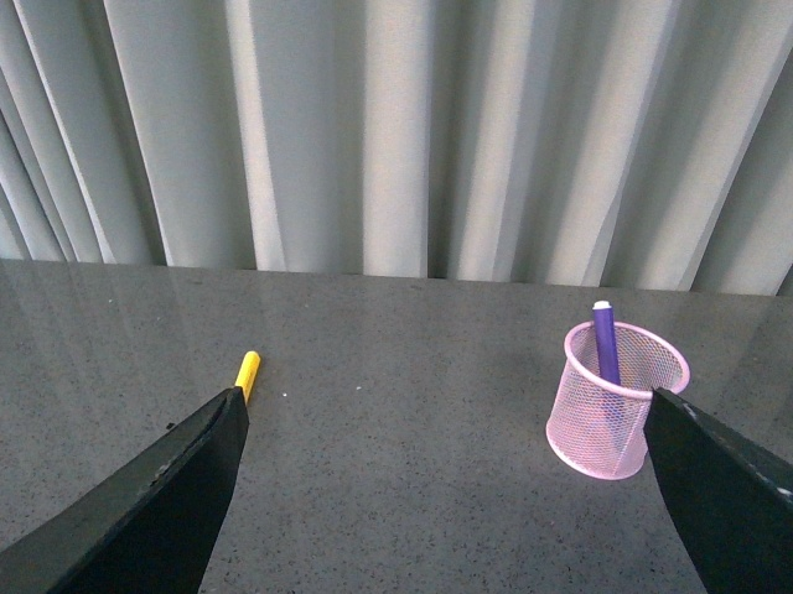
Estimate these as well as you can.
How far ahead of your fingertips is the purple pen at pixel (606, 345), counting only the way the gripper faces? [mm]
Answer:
Approx. 250 mm.
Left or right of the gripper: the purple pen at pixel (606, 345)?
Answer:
Right.
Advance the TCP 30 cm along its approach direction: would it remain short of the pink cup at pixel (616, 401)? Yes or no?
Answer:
No.
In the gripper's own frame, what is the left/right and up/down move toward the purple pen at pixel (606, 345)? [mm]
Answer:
Right by 161 mm and down by 158 mm.
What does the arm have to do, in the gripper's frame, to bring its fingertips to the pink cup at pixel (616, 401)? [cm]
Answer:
Right by 14.8 cm, down by 16.5 cm and forward by 19.0 cm.
